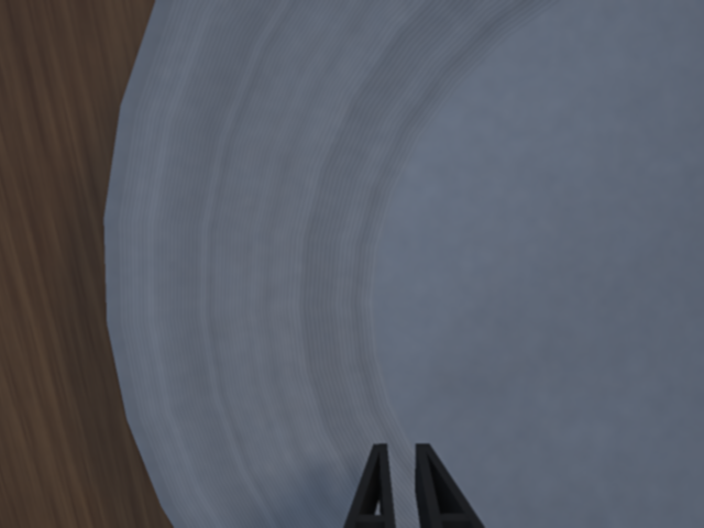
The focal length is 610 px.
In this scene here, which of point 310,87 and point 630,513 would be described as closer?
point 310,87

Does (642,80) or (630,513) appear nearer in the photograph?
(642,80)

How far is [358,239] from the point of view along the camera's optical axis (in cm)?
14.1

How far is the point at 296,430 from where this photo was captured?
0.150 m

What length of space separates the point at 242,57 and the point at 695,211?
103 millimetres

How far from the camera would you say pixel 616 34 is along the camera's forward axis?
4.94 inches

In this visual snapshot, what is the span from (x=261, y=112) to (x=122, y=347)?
59 millimetres

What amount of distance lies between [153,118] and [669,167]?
10.9 centimetres

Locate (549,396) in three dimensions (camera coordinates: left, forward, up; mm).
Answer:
(-48, 148, -32)

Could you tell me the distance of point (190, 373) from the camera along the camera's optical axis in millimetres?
141

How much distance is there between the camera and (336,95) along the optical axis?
0.129 meters

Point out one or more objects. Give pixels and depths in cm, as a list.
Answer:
- plate (477, 259): 14.1 cm

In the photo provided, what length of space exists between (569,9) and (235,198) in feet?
0.263

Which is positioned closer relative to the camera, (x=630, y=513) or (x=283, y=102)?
(x=283, y=102)

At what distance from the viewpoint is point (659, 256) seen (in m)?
0.137

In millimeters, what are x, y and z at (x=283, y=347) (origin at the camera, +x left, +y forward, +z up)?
(16, 145, -20)

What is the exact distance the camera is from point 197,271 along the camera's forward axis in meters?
0.135

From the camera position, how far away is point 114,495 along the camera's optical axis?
175 mm
